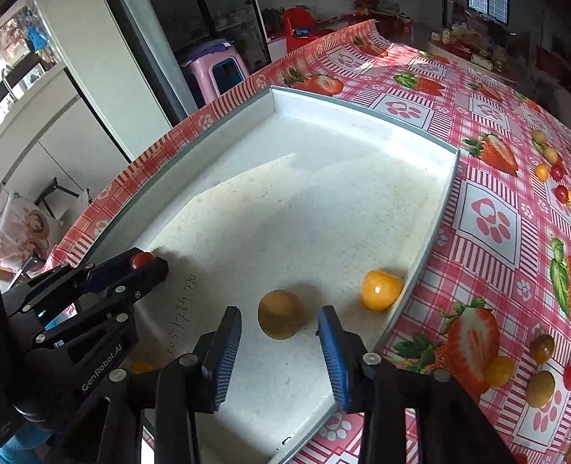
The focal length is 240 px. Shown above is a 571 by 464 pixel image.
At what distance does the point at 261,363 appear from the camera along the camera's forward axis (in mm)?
128

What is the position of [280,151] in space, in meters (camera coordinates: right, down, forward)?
(-0.005, -0.077, 0.225)

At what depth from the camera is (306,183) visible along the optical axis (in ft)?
0.647

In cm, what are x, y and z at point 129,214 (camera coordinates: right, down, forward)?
(-13.4, -1.8, 17.9)

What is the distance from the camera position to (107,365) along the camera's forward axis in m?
0.077

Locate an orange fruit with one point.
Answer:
(381, 290)

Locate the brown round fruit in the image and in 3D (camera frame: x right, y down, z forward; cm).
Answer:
(281, 313), at (-0.2, 4.3, 12.3)

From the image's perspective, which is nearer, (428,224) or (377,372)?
(377,372)

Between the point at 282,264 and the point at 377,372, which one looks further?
the point at 282,264

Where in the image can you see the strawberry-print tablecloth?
(491,219)

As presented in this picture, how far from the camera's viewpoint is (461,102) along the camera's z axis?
10.27 inches

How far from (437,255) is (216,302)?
0.525 ft

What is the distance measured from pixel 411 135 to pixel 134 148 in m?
1.250

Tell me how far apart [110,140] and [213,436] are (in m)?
1.308

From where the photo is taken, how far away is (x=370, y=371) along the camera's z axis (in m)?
0.065

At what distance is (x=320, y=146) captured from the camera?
22.2 cm

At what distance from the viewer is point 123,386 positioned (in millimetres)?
53

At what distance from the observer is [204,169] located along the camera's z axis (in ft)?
0.749

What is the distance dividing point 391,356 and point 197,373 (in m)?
0.112

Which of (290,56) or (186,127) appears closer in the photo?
(186,127)
